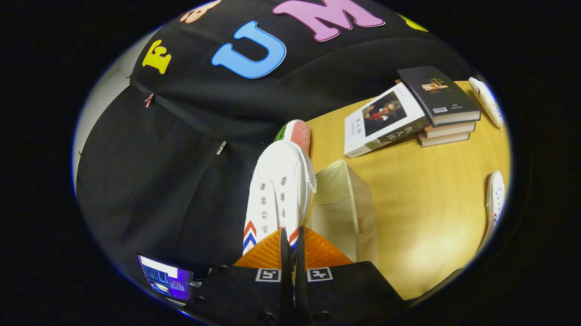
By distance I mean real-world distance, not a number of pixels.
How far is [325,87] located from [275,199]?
0.664 meters

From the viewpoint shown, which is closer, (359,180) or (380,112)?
(359,180)

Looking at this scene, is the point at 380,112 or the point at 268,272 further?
the point at 380,112

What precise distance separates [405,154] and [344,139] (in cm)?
20.7

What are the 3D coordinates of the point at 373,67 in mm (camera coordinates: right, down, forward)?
(346, -472, 440)

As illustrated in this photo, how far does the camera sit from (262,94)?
689 millimetres

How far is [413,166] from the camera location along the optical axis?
287 millimetres

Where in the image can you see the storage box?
(347, 208)

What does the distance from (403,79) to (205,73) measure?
877 mm

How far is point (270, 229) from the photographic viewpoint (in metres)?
0.136

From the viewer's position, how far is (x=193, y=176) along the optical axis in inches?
31.47

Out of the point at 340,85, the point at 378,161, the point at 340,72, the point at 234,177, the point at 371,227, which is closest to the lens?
the point at 371,227

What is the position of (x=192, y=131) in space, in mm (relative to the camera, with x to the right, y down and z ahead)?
(-675, -258, 857)

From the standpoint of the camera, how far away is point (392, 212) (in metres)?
0.275

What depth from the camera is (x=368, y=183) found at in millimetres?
363

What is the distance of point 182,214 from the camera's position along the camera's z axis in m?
0.672

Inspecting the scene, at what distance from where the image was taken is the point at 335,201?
1.242 feet

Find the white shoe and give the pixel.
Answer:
[278, 190]

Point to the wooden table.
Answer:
[423, 199]

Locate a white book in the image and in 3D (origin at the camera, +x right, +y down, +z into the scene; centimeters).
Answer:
(384, 121), at (24.2, -12.6, 32.2)

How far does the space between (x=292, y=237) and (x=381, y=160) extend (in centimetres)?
36.6
